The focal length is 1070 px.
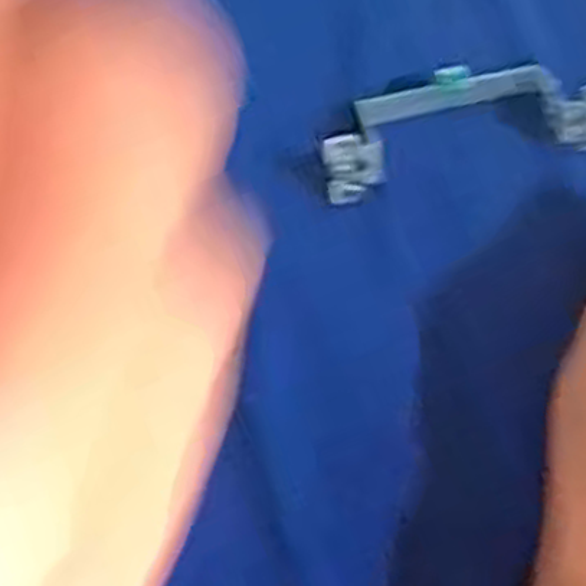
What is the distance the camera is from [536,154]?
0.400 meters

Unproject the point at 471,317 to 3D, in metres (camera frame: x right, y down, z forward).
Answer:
(0.067, 0.009, 0.402)

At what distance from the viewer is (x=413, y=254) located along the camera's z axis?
410 mm

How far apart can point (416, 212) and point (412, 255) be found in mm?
17

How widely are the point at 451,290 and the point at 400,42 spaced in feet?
0.322

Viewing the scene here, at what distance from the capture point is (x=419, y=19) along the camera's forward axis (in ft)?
1.356

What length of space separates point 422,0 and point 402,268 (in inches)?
4.25

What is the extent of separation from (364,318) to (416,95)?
0.087 metres

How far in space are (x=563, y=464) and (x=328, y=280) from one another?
132 mm

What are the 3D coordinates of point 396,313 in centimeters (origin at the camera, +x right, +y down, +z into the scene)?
(4.0, 0.7, 40.9)

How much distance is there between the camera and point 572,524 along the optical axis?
308mm

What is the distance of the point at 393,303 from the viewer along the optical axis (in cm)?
41.0

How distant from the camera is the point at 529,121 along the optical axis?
39.9cm

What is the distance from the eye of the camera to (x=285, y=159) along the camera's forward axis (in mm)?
411

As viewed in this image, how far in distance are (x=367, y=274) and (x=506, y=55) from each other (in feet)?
0.327

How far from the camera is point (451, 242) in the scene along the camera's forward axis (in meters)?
0.407

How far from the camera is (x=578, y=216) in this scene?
0.396 m

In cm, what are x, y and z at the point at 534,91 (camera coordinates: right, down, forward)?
(9.2, -7.6, 39.7)
